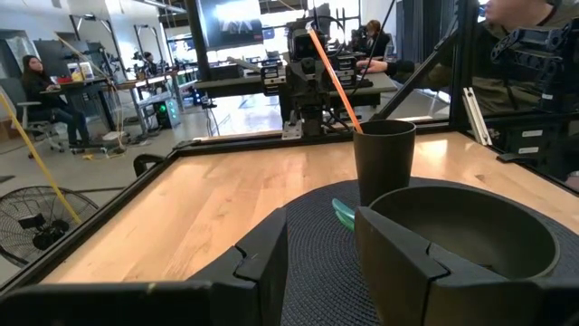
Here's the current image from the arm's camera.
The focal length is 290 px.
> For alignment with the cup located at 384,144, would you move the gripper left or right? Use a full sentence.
Measured against the claw, the cup located at 384,144 lies right.
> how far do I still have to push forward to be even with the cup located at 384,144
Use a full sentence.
Measured along the approach axis, the fingertips are short of the cup located at 384,144 by 23.0 centimeters.
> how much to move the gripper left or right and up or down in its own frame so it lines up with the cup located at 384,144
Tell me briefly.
Move the gripper 9.6 centimeters right and 3.6 centimeters down.
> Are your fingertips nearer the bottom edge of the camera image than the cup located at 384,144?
Yes.
